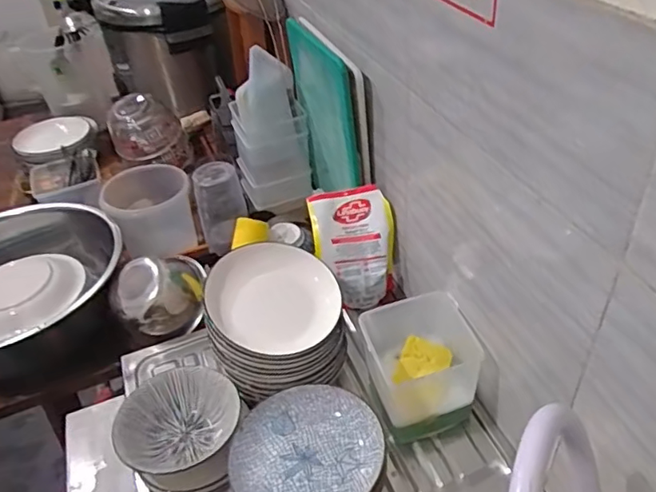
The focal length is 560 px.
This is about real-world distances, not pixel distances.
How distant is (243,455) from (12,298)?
1.770 feet

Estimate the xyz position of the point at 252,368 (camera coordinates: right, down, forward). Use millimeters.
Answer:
(-104, 170, 780)

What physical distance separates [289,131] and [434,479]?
2.214ft

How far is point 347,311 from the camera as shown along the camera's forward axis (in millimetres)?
959

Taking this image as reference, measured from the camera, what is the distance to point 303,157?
1125 mm

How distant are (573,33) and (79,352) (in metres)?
0.907

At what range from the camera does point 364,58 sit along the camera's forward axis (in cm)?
85.7

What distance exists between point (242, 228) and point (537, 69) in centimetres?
65.3

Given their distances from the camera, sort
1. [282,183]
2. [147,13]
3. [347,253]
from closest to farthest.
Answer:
[347,253], [282,183], [147,13]

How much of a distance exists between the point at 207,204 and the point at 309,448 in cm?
50.0

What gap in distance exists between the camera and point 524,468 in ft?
1.211

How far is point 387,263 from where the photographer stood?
948 millimetres

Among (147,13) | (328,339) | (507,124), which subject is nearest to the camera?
(507,124)

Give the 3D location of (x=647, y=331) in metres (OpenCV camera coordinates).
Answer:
(0.265, 0.071, 0.450)

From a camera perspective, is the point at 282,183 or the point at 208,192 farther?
the point at 282,183

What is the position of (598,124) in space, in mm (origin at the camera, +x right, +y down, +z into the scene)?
(223, -100, 450)

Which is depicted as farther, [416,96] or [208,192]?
[208,192]

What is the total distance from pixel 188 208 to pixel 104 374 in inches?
15.45

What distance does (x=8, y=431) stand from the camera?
178.7 centimetres

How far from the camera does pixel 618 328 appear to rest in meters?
0.485

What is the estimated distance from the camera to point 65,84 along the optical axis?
150.7 cm

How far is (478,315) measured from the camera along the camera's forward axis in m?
0.766

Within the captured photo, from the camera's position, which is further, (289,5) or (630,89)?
(289,5)
